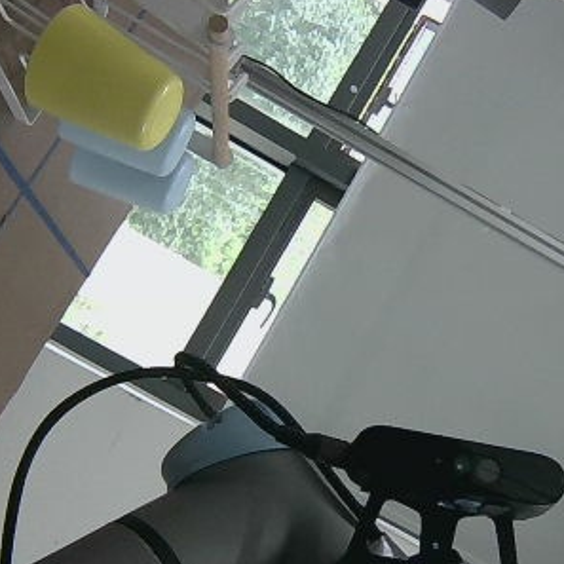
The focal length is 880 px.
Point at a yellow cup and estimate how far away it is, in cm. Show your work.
Location: (92, 76)
Endpoints: (83, 126), (128, 36)
Size in the image = √((128 - 83)² + (126 - 36)²) = 101 px
Physical size ≈ 6.7 cm
Distance = focal length · physical size / size in the image = 880 · 6.7 / 101 = 58.4 cm
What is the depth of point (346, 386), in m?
2.571
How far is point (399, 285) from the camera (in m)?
2.634
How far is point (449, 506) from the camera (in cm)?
38.5
